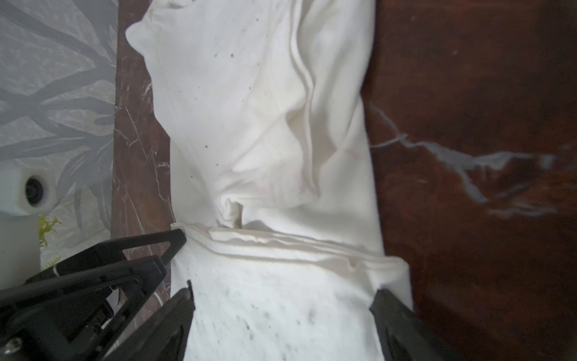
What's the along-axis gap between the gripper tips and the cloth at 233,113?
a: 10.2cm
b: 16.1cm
a
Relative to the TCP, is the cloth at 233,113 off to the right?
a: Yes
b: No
b
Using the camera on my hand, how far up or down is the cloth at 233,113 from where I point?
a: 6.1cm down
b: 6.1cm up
b
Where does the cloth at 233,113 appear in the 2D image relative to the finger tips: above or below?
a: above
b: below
a
